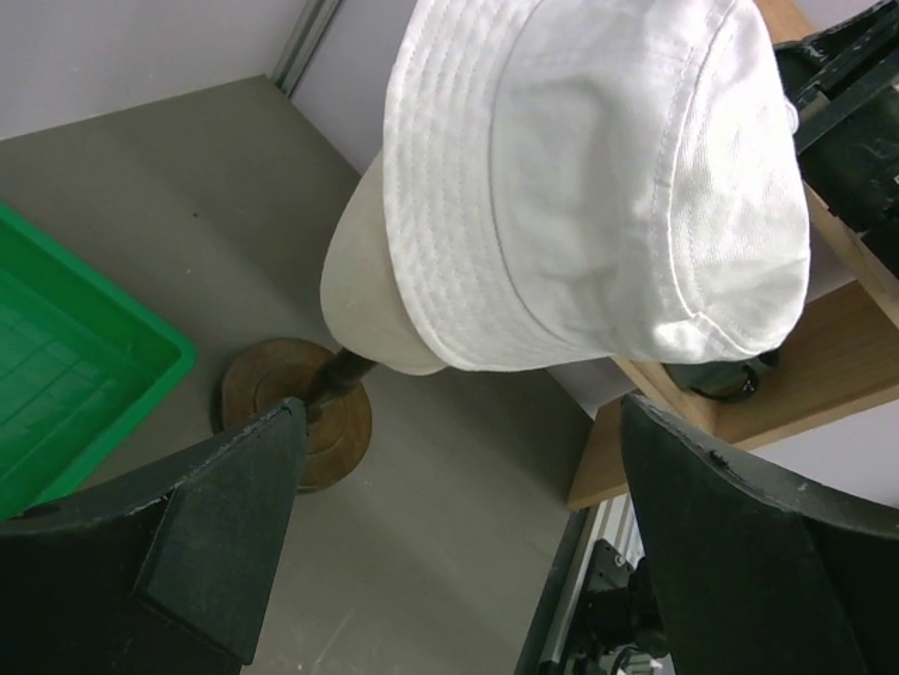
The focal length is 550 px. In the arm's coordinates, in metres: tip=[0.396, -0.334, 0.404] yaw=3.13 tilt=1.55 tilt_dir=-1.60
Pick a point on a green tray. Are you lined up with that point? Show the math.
Green tray: at (97, 352)
Where the gripper would land if it went straight down: (167, 630)
Gap right in the picture ≈ -0.120 m
Gap up in the picture ≈ 0.191 m
Picture right, in the arm's axes = (cos(yaw), sin(yaw)) = (cos(3.13), sin(3.13)) = (-1.000, 0.012)
Picture up, in the arm's axes = (-sin(yaw), cos(yaw)) = (-0.012, -1.000)
Move = gap right × picture right + gap up × picture up = -0.120 × (-1.000, 0.012) + 0.191 × (-0.012, -1.000) = (0.118, -0.192) m
Goal = tip + move = (0.396, -0.334) + (0.118, -0.192) = (0.514, -0.526) m
Distance to move = √(0.118² + (-0.192)²) = 0.225 m
Lined up (within 0.02 m)? 0.225 ≥ 0.02, so no
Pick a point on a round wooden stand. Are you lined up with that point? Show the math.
Round wooden stand: at (342, 442)
Where the gripper would land if it went straight down: (167, 630)
Gap right in the picture ≈ 0.102 m
Gap up in the picture ≈ 0.173 m
Picture right, in the arm's axes = (cos(yaw), sin(yaw)) = (cos(3.13), sin(3.13)) = (-1.000, 0.012)
Picture up, in the arm's axes = (-sin(yaw), cos(yaw)) = (-0.012, -1.000)
Move = gap right × picture right + gap up × picture up = 0.102 × (-1.000, 0.012) + 0.173 × (-0.012, -1.000) = (-0.104, -0.172) m
Goal = tip + move = (0.396, -0.334) + (-0.104, -0.172) = (0.292, -0.506) m
Distance to move = √((-0.104)² + (-0.172)²) = 0.201 m
Lined up (within 0.02 m)? 0.201 ≥ 0.02, so no
